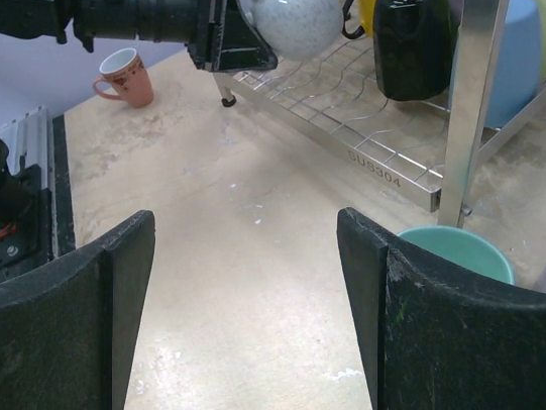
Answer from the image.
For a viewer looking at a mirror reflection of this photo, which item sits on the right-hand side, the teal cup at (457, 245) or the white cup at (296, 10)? the white cup
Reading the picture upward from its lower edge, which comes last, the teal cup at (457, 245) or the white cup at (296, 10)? the white cup
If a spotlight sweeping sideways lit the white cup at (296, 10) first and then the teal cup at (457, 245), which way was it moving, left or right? right
